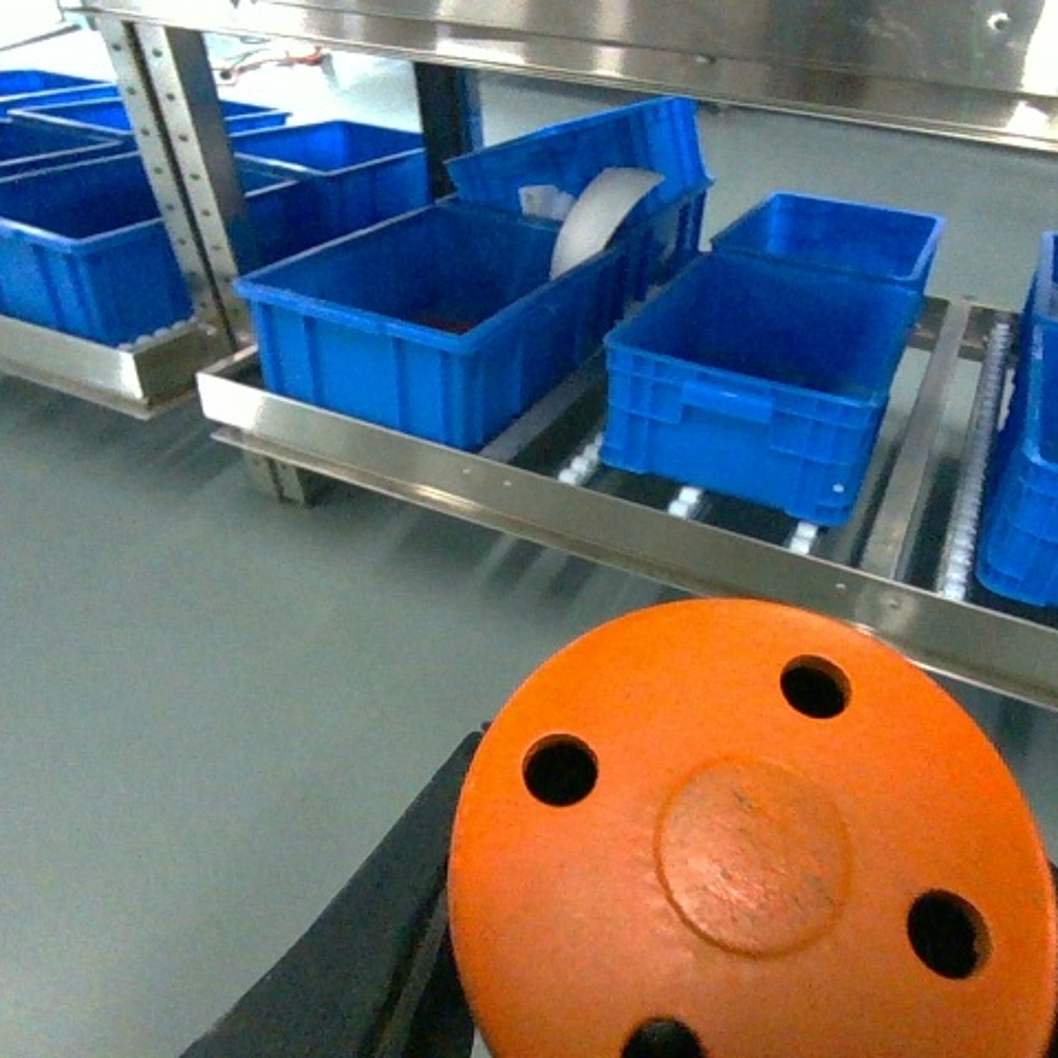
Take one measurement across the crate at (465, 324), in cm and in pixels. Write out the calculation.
Real span ≈ 45.6 cm
Edge pixels: (271, 268), (580, 358)
Span in pixels = sqrt((580 - 271)^2 + (358 - 268)^2) = 322 px
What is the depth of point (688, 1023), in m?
0.063
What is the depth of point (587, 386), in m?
1.296
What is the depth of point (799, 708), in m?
0.075
